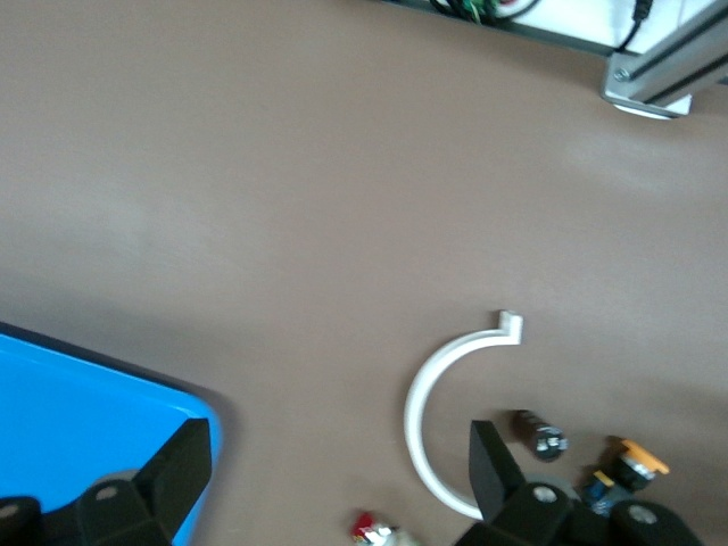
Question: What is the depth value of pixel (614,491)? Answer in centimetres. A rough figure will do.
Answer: 38

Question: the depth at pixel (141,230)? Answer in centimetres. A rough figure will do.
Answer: 38

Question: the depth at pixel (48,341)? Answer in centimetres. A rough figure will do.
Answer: 38

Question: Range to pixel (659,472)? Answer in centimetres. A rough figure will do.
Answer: 40

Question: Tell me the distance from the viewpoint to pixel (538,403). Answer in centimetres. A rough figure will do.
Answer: 40

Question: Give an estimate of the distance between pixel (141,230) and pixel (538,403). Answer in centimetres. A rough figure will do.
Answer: 38

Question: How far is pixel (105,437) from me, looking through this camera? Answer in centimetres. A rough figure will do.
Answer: 38

